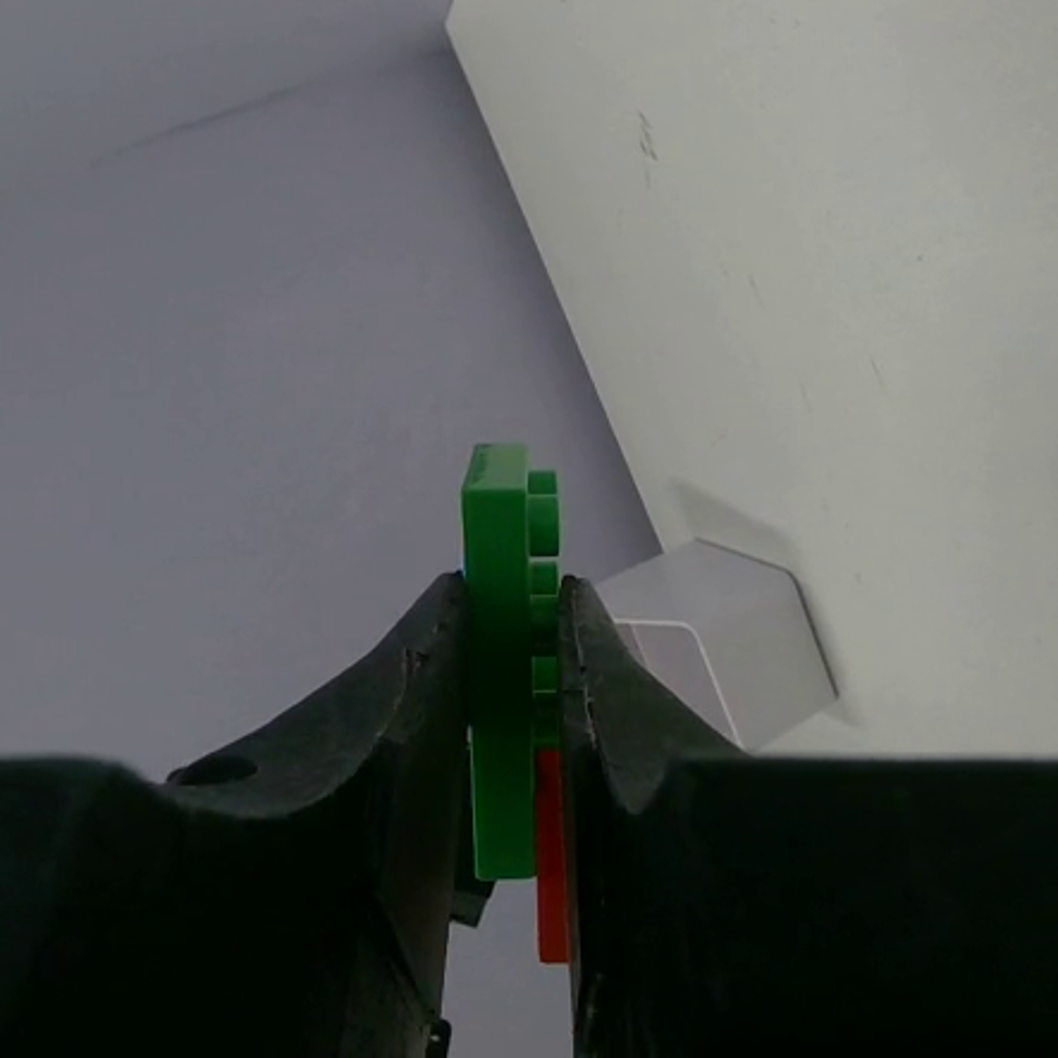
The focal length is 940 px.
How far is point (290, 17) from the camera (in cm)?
59.5
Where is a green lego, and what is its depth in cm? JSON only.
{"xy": [512, 531], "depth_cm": 13.3}
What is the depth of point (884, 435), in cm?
40.6
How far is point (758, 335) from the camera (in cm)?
47.0
